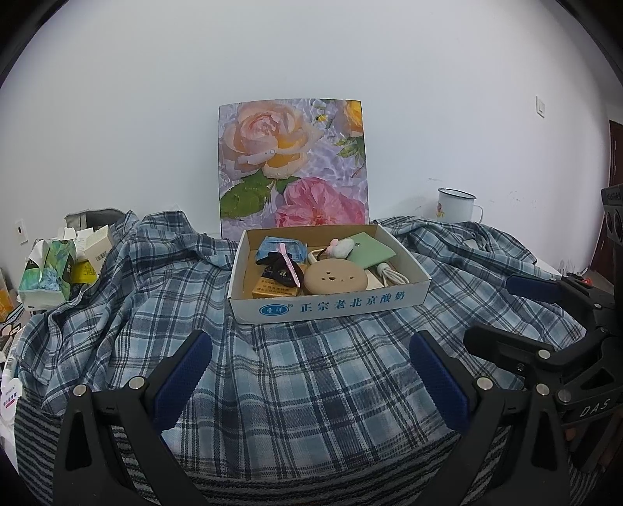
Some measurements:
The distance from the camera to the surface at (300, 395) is 18.4 centimeters.
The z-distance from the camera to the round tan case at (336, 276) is 30.0 centimeters.
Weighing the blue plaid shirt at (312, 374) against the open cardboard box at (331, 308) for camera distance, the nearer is the blue plaid shirt.
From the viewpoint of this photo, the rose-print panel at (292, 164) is 43.9 centimeters away.
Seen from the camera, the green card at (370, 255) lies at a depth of 35.3 centimeters.
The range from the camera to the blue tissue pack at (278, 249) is 33.9 centimeters.
